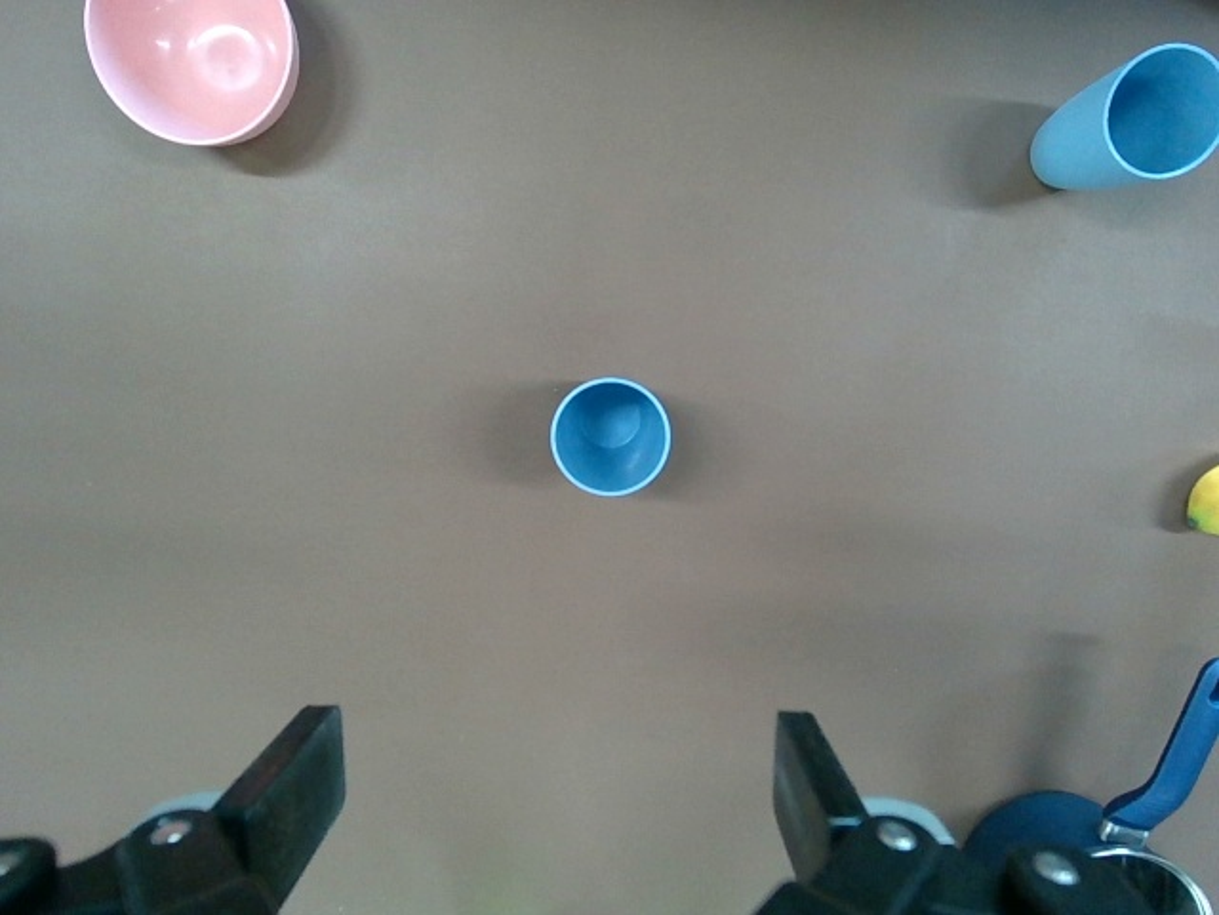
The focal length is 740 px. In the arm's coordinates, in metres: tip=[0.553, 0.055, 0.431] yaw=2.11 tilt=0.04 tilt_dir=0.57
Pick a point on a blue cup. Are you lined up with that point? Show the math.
Blue cup: at (612, 437)
Where the gripper would land: (593, 461)
Gap right in the image ≈ 0.014 m
Gap up in the image ≈ 0.012 m
Image right, in the arm's axes = (cos(yaw), sin(yaw)) = (cos(2.11), sin(2.11)) = (-0.513, 0.858)
Image up, in the arm's axes = (-sin(yaw), cos(yaw)) = (-0.858, -0.513)
Move = gap right × image right + gap up × image up = 0.014 × (-0.513, 0.858) + 0.012 × (-0.858, -0.513) = (-0.017, 0.006) m
New position = tip + move = (0.553, 0.055) + (-0.017, 0.006) = (0.536, 0.061) m
Distance to move = √((-0.017)² + 0.006²) = 0.018 m
Lined up (within 0.02 m)? 0.018 < 0.02, so yes
